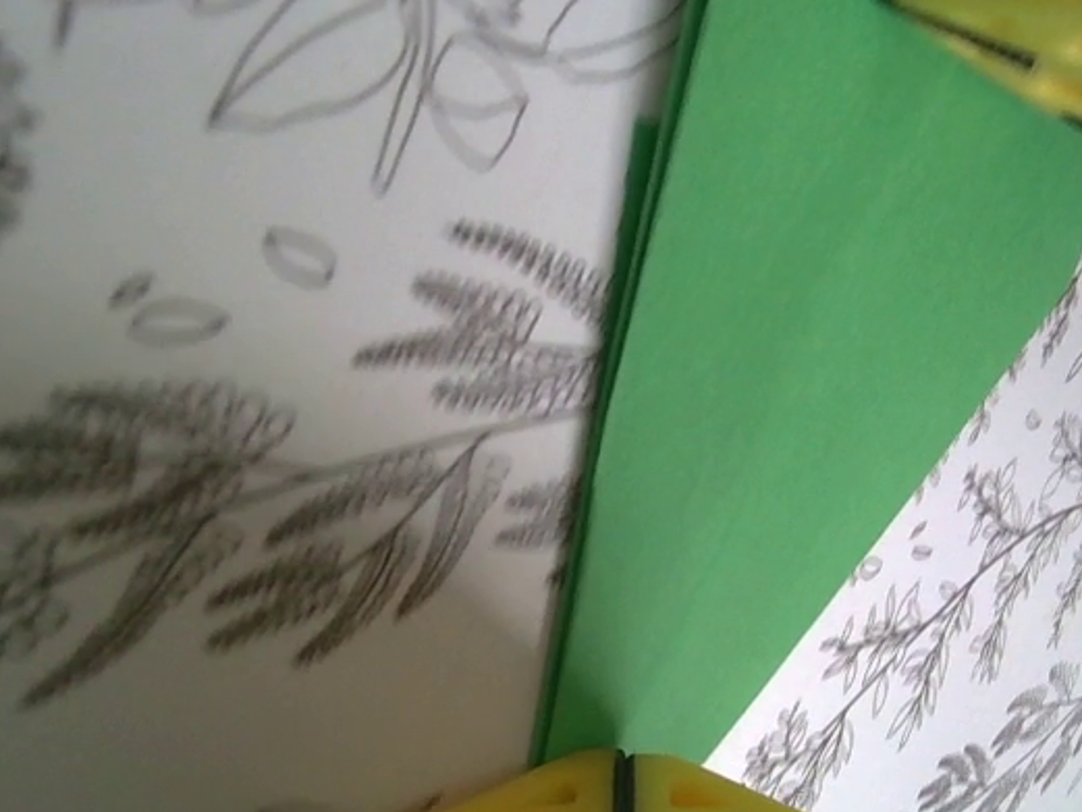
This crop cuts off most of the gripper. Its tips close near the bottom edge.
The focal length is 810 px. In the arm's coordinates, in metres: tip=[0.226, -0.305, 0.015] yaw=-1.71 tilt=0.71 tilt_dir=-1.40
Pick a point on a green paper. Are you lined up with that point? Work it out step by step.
Green paper: pixel (806, 354)
Going straight down, the gripper lands at: (606, 785)
Gap right in the image ≈ 0.031 m
Gap up in the image ≈ 0.049 m
Image right, in the arm's axes = (cos(yaw), sin(yaw)) = (cos(-1.71), sin(-1.71)) = (-0.139, -0.990)
Image up, in the arm's axes = (-sin(yaw), cos(yaw)) = (0.990, -0.139)
Move = gap right × image right + gap up × image up = 0.031 × (-0.139, -0.990) + 0.049 × (0.990, -0.139) = (0.044, -0.038) m
Goal = tip + move = (0.226, -0.305) + (0.044, -0.038) = (0.270, -0.343) m
Length of the move = √(0.044² + (-0.038)²) = 0.058 m
Lined up (within 0.02 m)? 0.058 ≥ 0.02, so no
